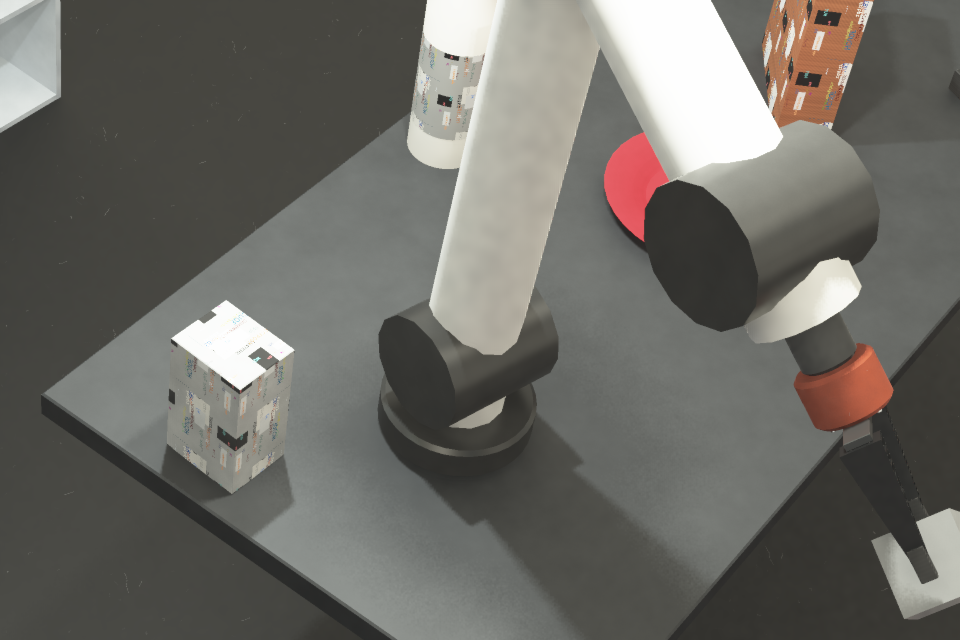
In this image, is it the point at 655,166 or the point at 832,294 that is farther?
the point at 655,166

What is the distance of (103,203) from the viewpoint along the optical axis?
10.423 feet

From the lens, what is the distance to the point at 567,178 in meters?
2.216

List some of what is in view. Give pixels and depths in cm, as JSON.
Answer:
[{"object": "box", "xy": [229, 396], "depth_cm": 178.3}]

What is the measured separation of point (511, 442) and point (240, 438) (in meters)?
0.251

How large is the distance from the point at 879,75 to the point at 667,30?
1018 millimetres

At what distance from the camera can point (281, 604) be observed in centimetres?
271.2

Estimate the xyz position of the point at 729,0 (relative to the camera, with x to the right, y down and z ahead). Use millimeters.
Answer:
(291, -372, 2471)

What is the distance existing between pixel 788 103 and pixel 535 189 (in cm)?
65.3

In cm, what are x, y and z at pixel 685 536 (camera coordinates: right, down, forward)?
(18.4, 19.4, 190.2)

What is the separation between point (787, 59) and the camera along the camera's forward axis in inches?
89.44

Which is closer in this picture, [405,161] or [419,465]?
[419,465]

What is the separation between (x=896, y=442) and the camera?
60.30 inches

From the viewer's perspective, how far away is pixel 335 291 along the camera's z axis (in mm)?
2057

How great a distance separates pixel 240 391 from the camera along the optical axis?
1769 mm

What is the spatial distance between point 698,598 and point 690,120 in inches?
22.29

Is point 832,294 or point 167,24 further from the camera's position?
point 167,24

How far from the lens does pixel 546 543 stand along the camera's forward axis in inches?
73.83
